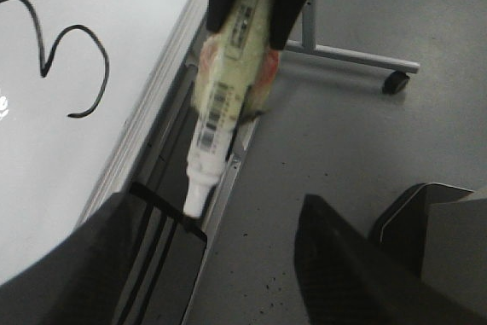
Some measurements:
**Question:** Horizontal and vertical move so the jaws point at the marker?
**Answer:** Depth aside, aligning with the marker needs a move of 1 cm right and 3 cm up.

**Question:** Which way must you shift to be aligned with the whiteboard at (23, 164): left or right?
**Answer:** To center on the whiteboard, the arm must translate left.

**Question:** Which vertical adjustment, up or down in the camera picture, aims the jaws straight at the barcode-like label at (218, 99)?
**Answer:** To face the barcode-like label at (218, 99) head-on, the arm should shift in its camera frame up.

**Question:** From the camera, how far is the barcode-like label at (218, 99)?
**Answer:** The barcode-like label at (218, 99) sits 14 cm from the camera.

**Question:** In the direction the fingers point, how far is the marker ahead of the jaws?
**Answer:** Only counting the approach direction, the marker is forward of the fingertip plane by 4 cm.

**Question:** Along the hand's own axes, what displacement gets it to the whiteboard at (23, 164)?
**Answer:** The TCP reaches the whiteboard at (23, 164) after a tool-frame translation of 11 cm left, 5 cm down and 13 cm forward.

